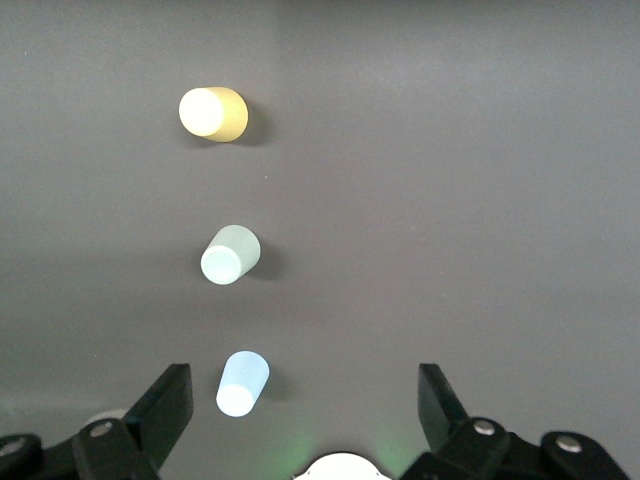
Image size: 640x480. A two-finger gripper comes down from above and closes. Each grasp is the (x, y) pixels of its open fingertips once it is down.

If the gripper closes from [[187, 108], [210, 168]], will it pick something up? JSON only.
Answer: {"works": false, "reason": "finger_hits_object"}

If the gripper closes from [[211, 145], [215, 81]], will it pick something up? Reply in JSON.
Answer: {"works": true}

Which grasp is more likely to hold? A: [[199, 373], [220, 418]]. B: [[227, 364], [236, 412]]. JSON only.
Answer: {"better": "B", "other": "misses"}

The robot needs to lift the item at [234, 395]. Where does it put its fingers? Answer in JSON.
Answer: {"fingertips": [[216, 378], [265, 395]]}

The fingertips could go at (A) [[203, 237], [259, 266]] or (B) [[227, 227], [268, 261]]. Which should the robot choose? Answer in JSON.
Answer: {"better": "A", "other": "slips"}

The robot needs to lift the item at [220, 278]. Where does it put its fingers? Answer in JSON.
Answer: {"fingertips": [[205, 238], [251, 275]]}

